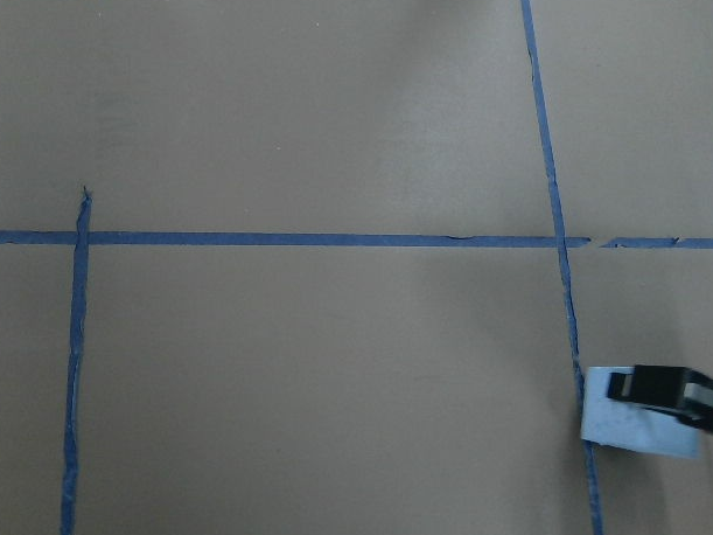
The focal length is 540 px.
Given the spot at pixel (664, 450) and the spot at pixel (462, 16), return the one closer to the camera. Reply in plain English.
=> The spot at pixel (664, 450) is nearer the lens.
